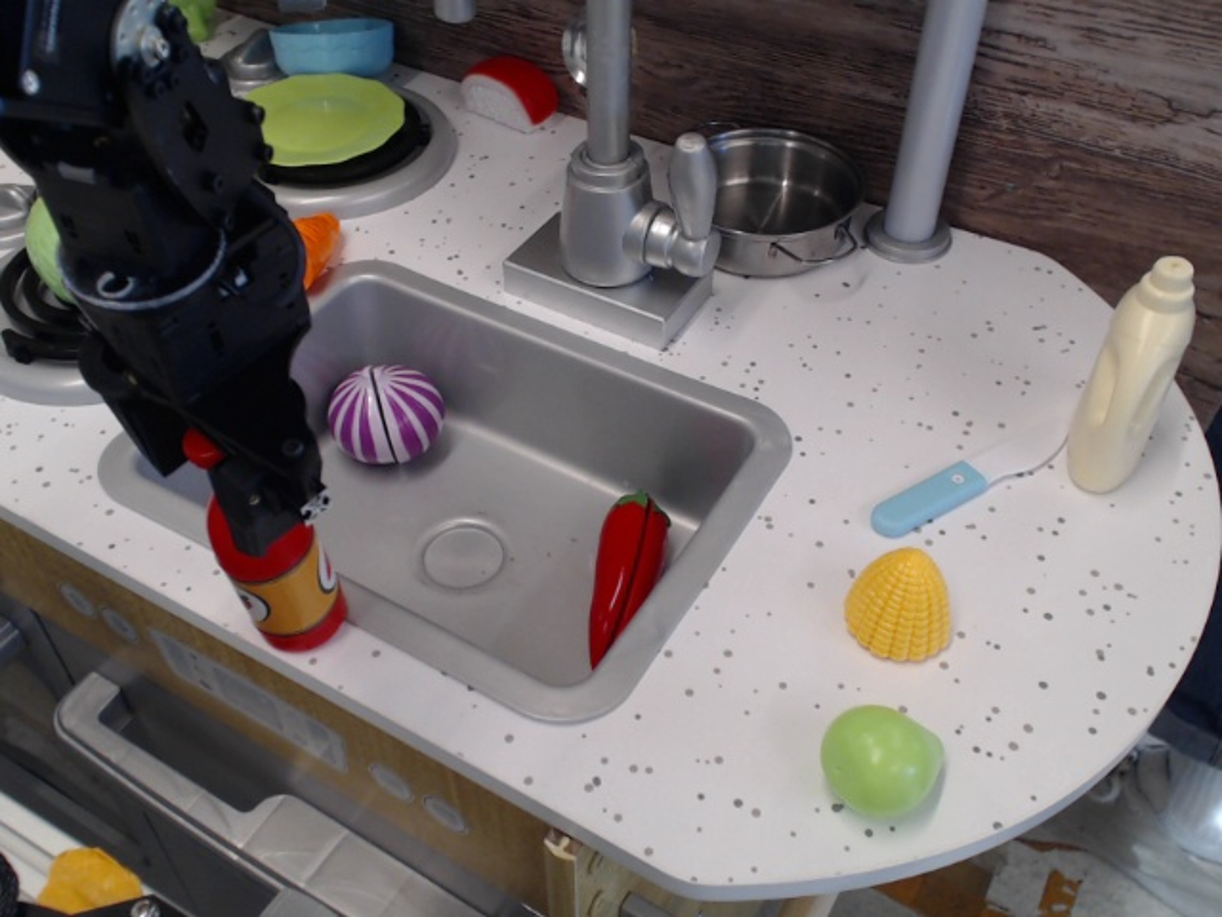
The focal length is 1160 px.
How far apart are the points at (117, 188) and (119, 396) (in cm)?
11.4
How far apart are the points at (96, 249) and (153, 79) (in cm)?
5.8
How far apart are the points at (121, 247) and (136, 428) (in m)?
0.110
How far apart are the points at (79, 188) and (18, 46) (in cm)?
5.8
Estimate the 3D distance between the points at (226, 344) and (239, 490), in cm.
4.0
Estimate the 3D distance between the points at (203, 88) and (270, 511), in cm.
12.9
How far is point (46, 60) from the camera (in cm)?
20.3
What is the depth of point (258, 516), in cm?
33.2
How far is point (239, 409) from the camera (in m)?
0.315
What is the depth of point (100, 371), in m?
0.338
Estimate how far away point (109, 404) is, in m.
0.355
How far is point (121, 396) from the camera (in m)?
0.349
